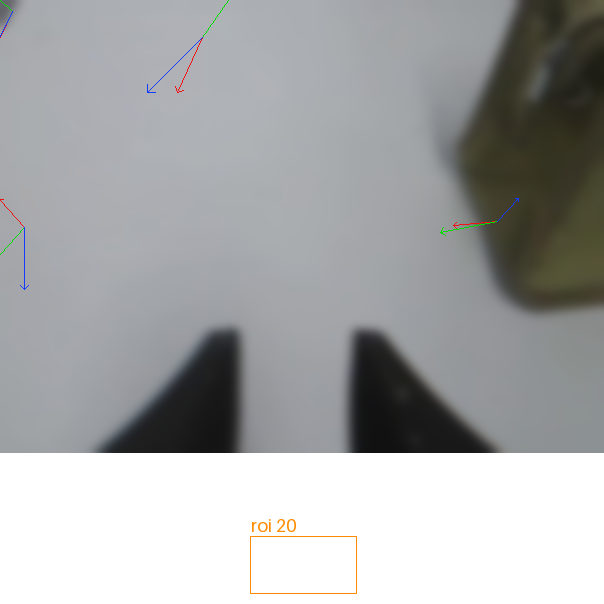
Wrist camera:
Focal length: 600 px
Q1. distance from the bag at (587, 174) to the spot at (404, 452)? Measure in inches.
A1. 12.5 inches.

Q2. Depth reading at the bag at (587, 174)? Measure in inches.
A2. 13.8 inches.

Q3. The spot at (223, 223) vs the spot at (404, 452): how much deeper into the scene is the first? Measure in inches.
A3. 14.5 inches.

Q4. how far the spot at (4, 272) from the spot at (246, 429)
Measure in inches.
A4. 7.9 inches.

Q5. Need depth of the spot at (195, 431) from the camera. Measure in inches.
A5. 3.2 inches.

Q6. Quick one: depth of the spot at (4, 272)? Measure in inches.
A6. 16.0 inches.

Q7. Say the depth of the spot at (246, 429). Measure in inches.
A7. 13.8 inches.

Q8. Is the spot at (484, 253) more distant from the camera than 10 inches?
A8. Yes.

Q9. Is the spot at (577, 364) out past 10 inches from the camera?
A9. Yes.

